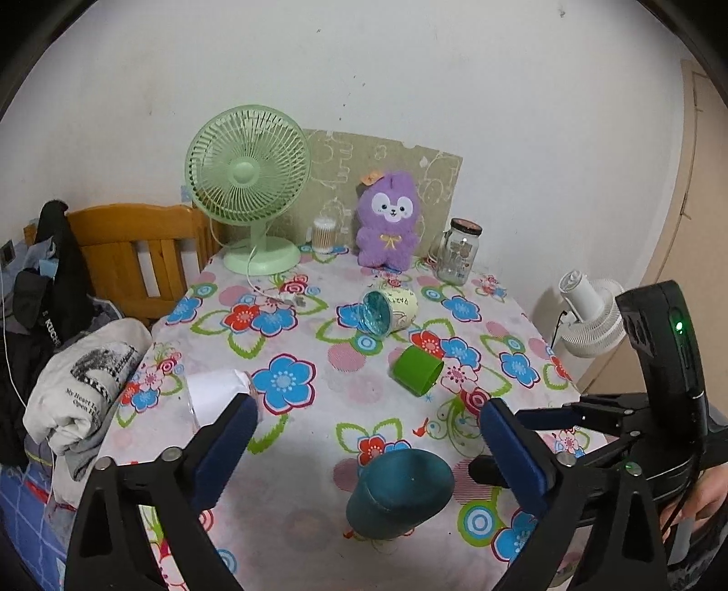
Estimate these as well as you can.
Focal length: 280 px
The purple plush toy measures 12 cm across.
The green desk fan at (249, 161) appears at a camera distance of 36 cm.
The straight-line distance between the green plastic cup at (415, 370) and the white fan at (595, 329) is 71 cm.
